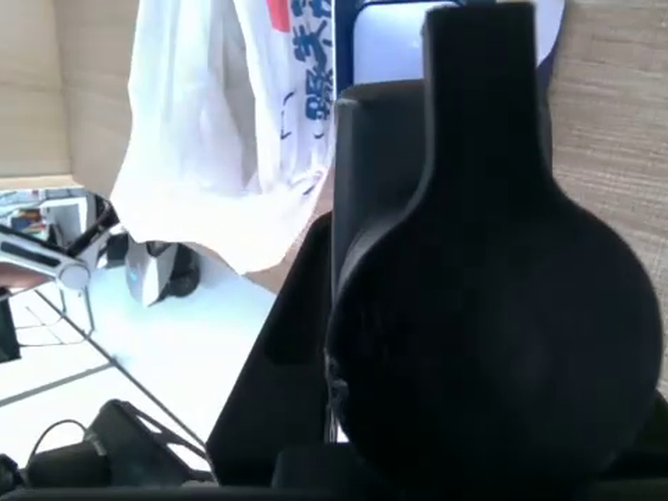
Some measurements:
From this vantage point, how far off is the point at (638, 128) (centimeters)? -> About 19.7 centimeters
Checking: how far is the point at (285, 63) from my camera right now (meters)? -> About 0.261 meters
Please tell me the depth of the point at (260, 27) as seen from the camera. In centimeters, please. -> About 25.0 centimeters
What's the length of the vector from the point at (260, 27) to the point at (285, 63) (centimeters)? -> About 2.2 centimeters
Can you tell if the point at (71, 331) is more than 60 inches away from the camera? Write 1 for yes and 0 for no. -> 1
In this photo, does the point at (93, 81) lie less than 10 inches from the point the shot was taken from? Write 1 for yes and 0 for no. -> 0
